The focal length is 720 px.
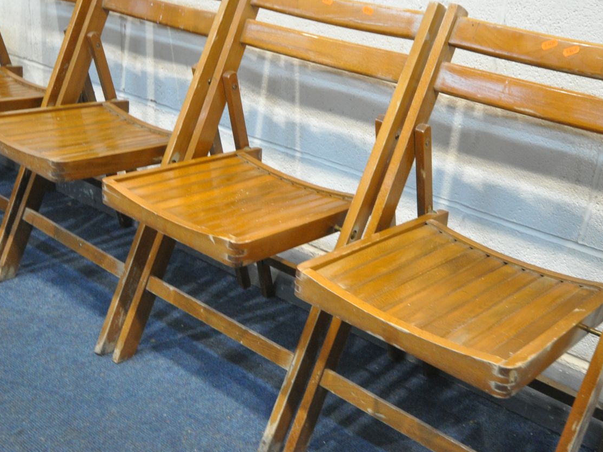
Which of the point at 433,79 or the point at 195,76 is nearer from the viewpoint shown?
the point at 433,79

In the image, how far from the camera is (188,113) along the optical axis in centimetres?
174

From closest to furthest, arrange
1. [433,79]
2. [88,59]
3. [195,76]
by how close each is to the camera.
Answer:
[433,79] < [195,76] < [88,59]

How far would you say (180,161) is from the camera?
178cm

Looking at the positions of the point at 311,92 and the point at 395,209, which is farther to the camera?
the point at 311,92

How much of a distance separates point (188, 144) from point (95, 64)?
0.46 metres

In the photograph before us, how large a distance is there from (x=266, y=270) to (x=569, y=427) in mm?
1055

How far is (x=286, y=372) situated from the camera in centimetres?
175

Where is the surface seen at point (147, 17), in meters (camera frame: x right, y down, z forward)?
(-0.41, -0.56, 1.93)

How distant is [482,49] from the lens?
4.63 feet

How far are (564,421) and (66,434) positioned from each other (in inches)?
43.5

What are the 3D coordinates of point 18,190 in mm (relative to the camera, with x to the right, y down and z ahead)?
(-814, -103, 2070)

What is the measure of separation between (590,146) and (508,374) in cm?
73

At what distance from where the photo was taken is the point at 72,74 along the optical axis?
2061mm

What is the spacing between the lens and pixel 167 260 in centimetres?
178

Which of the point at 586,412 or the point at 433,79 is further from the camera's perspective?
the point at 433,79

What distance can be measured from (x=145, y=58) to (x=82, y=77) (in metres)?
0.32

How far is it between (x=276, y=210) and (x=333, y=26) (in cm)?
56

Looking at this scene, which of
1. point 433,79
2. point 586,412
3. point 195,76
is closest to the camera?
point 586,412

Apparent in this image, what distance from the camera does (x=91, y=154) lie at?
67.0 inches

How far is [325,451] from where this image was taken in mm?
1557

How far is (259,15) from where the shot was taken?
2.02 metres

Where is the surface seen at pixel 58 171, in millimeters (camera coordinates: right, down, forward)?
(-549, -123, 1625)
